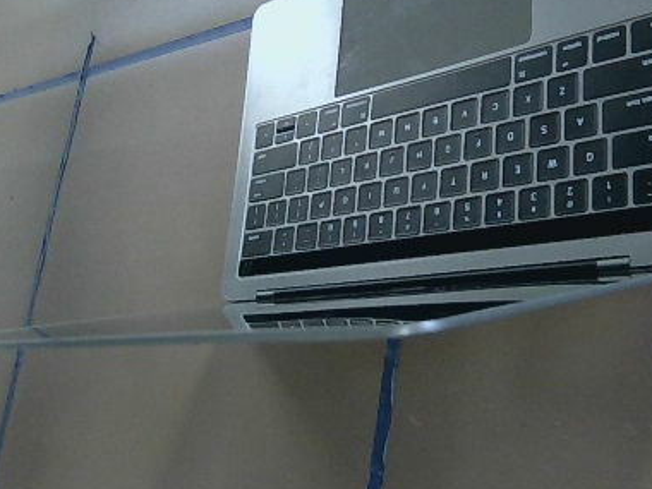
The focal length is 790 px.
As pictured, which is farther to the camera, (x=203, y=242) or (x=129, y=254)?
(x=129, y=254)

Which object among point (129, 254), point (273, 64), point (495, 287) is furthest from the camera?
point (129, 254)

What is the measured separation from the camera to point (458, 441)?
38.3 centimetres

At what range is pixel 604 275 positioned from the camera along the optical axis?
0.343m

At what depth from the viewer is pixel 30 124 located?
78.8cm

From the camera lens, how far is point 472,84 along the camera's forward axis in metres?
0.419

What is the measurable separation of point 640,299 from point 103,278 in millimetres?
426

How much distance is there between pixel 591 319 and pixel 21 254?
546mm

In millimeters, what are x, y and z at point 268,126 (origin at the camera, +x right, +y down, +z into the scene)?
(-38, -78, 527)

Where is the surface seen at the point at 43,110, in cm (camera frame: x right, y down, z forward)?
(-26.9, -12.8, 77.5)

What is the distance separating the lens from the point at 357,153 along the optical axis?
466 mm

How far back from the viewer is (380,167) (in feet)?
1.478

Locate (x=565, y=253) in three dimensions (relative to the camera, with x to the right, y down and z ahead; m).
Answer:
(0.110, 0.004, 0.358)

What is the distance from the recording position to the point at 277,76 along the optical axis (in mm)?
535

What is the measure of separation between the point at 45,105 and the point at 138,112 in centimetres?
16.5

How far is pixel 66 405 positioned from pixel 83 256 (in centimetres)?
12.0

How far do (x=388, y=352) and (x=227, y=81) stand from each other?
0.860ft

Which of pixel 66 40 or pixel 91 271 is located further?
pixel 66 40

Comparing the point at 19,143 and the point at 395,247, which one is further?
the point at 19,143

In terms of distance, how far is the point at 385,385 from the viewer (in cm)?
42.2

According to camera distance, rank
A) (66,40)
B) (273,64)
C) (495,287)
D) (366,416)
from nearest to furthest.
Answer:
(495,287), (366,416), (273,64), (66,40)

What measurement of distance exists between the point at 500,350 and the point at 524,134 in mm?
108

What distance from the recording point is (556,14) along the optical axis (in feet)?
1.294
